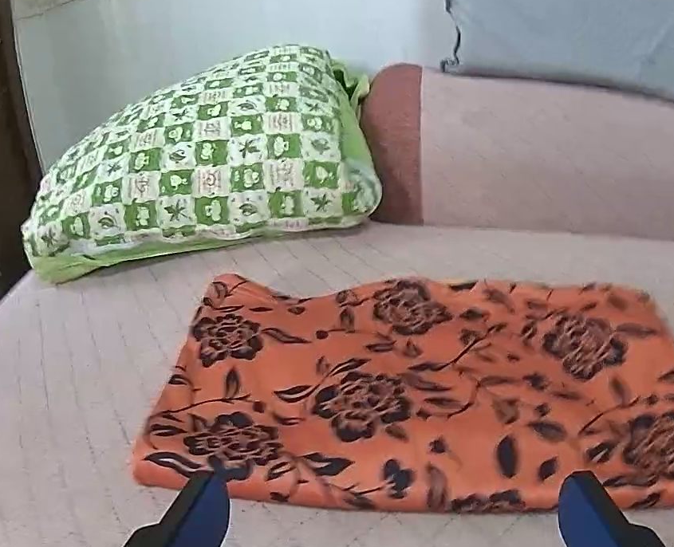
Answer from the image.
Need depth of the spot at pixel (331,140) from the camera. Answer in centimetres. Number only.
66.9

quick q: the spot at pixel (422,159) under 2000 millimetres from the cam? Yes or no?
Yes

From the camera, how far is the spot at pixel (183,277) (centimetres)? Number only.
61.5

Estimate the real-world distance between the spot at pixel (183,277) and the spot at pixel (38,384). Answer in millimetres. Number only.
233

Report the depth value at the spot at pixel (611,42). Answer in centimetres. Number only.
74.8

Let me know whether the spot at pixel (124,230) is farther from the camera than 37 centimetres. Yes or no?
Yes

